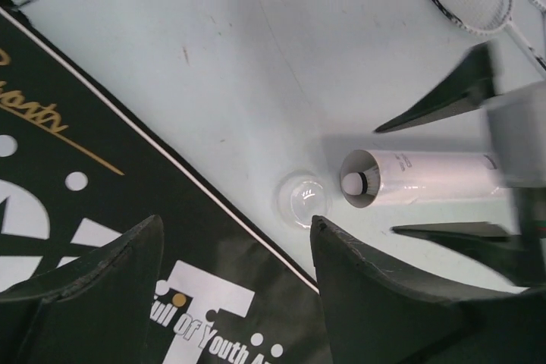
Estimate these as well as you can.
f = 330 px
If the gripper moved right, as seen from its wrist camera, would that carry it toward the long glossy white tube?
Yes

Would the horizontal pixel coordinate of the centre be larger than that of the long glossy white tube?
No

